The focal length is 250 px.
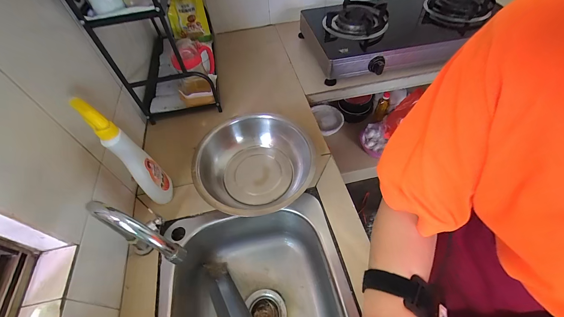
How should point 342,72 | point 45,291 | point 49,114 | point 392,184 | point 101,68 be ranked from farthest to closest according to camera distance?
1. point 342,72
2. point 101,68
3. point 49,114
4. point 45,291
5. point 392,184

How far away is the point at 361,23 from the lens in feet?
2.693

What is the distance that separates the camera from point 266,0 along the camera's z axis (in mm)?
945

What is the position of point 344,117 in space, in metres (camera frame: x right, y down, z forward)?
(0.342, -0.224, 1.370)

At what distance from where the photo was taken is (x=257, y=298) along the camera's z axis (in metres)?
0.622

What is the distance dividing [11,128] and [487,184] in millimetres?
635

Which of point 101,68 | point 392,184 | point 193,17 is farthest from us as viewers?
point 193,17

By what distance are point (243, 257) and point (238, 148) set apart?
11.81 inches

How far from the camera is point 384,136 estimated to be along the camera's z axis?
127.5 cm

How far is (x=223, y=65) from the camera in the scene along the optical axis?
3.249 feet

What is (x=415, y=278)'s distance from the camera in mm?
269

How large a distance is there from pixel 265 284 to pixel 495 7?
115.1cm

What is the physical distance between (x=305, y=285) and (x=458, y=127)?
1.817 ft

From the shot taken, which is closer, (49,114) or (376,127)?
(49,114)

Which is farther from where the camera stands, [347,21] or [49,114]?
[347,21]

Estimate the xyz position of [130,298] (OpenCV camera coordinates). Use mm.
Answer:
(-300, 275, 491)

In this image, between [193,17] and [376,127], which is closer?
[193,17]

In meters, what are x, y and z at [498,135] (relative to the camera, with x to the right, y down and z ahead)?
(0.161, -0.017, 0.185)

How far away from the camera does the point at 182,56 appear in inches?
25.66

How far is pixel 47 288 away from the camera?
0.363 metres

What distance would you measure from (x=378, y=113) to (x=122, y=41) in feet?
3.924

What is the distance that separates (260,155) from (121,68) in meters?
0.423

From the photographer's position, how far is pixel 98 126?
398 mm
